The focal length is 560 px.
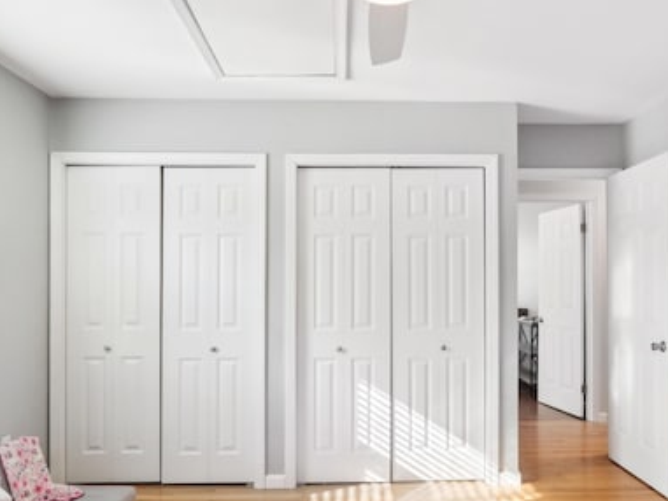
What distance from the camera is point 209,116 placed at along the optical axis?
12.2ft

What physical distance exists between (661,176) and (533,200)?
2.18 m

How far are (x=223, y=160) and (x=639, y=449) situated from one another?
3.34 metres

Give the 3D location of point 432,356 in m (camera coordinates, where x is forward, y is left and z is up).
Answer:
(3.61, -0.65, -0.70)

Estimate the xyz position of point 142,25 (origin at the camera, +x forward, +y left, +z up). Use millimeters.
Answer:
(2721, 884, 1037)

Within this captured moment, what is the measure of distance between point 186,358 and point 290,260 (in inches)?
36.4

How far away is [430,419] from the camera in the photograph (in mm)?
3576

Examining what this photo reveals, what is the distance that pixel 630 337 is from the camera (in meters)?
3.71

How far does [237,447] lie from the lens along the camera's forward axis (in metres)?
3.59

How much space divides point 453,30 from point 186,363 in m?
2.50

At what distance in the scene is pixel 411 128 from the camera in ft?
12.1

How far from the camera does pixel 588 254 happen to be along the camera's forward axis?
540cm

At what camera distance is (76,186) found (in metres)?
3.71

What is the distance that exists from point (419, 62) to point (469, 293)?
4.83ft

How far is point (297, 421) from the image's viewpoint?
11.7 ft

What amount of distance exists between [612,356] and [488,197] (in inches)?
60.7

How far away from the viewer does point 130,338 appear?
11.9ft

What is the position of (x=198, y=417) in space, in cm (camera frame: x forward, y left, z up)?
(360, 87, -109)
